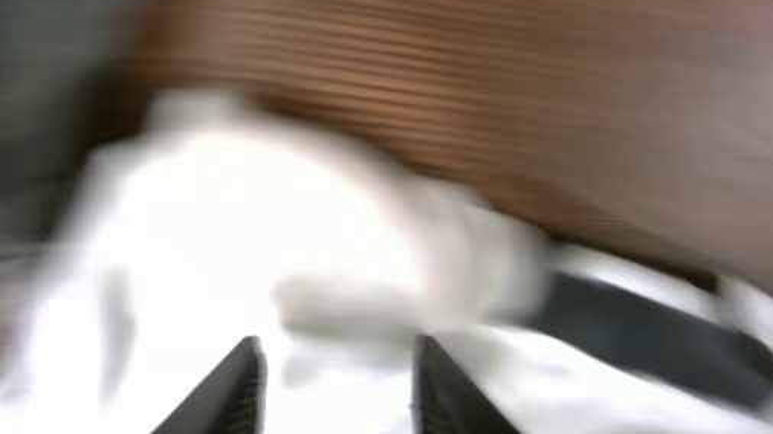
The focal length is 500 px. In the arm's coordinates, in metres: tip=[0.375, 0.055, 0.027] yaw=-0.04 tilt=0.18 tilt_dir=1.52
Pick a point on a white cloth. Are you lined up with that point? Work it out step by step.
White cloth: at (255, 229)
Going straight down, the gripper lands at: (339, 282)
Gap right in the picture ≈ -0.021 m
Gap up in the picture ≈ 0.013 m
Picture right, in the arm's axes = (cos(yaw), sin(yaw)) = (cos(-0.04), sin(-0.04)) = (0.999, -0.040)
Picture up, in the arm's axes = (-sin(yaw), cos(yaw)) = (0.040, 0.999)
Move = gap right · picture right + gap up · picture up = -0.021 · (0.999, -0.040) + 0.013 · (0.040, 0.999) = (-0.020, 0.014) m
Target = tip + move = (0.375, 0.055) + (-0.020, 0.014) = (0.355, 0.069) m
Length of the move = √((-0.020)² + 0.014²) = 0.024 m
Lined up (within 0.02 m)? 0.024 ≥ 0.02, so no
